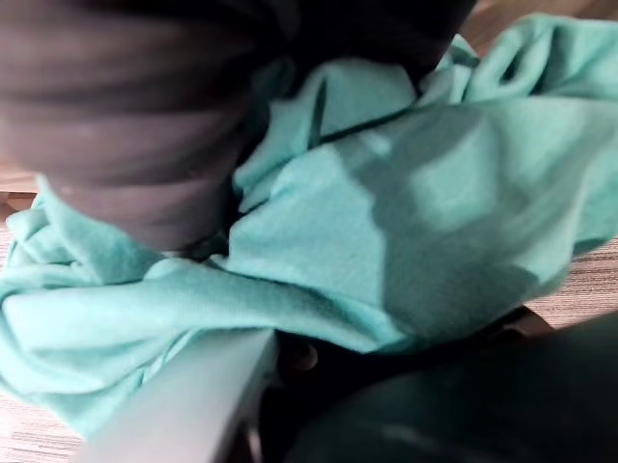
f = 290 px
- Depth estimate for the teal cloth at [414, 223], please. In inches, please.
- approx. 3.0 inches
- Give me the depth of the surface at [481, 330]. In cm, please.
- approx. 7.8 centimeters
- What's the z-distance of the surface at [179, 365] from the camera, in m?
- approx. 0.063 meters
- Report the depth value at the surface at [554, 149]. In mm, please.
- approx. 81 millimeters
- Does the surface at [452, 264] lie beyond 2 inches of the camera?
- yes
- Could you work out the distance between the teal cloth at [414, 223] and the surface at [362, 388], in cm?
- approx. 4.2 centimeters
